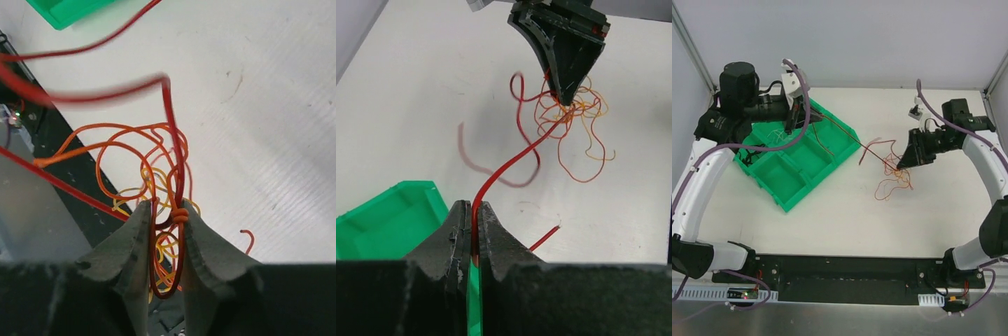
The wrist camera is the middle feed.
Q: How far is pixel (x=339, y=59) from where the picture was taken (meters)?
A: Somewhere near 0.671 m.
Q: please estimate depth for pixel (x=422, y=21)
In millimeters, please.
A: 722 mm, roughly.
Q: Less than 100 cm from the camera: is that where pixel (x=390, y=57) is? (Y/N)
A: Y
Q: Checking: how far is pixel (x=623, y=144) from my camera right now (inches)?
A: Roughly 22.4 in from the viewpoint.
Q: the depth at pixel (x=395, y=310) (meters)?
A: Its depth is about 0.030 m.
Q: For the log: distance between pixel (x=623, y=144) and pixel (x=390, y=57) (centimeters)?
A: 53.0 cm or so.
